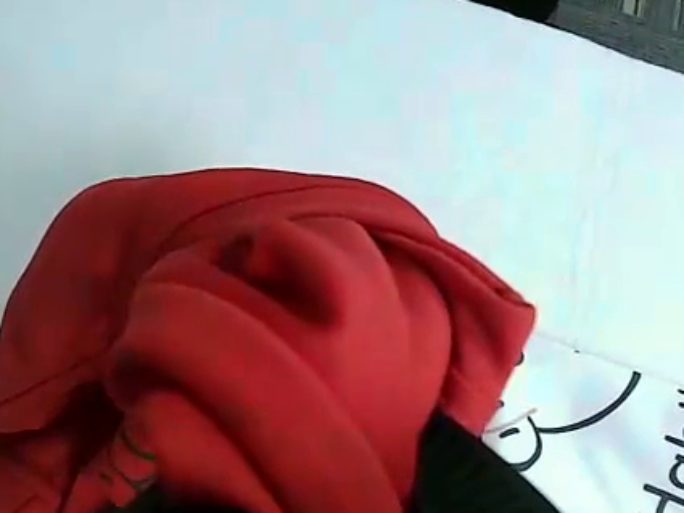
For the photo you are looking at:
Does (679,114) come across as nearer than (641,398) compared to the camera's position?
No

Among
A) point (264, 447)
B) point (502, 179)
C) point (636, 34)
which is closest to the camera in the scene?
point (264, 447)

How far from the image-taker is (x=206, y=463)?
10.2 centimetres

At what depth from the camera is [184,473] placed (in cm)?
10.1

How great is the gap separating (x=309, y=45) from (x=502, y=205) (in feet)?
0.382

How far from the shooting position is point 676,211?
335 mm

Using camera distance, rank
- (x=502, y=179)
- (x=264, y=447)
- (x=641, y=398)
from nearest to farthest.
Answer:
1. (x=264, y=447)
2. (x=641, y=398)
3. (x=502, y=179)

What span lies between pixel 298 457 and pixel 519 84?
28.6cm

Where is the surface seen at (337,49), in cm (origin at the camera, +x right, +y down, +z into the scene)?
(-0.2, -9.7, 34.7)

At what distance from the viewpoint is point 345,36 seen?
35.0 cm

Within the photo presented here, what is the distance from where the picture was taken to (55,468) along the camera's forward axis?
22.0cm

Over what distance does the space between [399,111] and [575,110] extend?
86 mm

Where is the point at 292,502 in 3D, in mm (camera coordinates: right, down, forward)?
(-7, 36, 104)

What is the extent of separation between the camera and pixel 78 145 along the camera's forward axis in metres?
0.318

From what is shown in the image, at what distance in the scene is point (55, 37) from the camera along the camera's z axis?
0.334 m

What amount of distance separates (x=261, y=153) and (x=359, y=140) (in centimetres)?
4.4

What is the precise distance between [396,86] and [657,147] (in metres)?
0.129

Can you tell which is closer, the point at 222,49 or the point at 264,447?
the point at 264,447

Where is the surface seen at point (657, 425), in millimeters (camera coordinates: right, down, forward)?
(125, 67, 277)

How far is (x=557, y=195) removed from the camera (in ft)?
1.090

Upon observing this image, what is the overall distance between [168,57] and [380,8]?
10.3 cm

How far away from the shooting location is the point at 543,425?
0.912ft

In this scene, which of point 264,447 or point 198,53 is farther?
point 198,53
